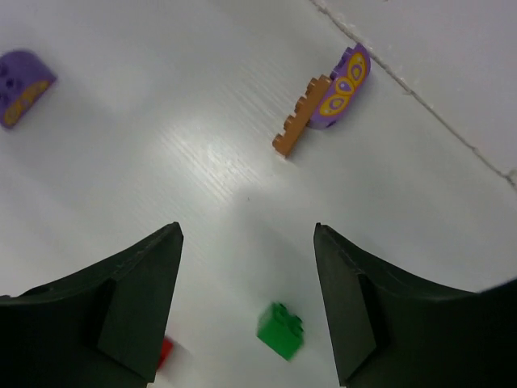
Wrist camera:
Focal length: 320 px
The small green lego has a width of 1.5 in.
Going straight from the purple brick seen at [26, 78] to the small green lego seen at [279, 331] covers 10.9 in.
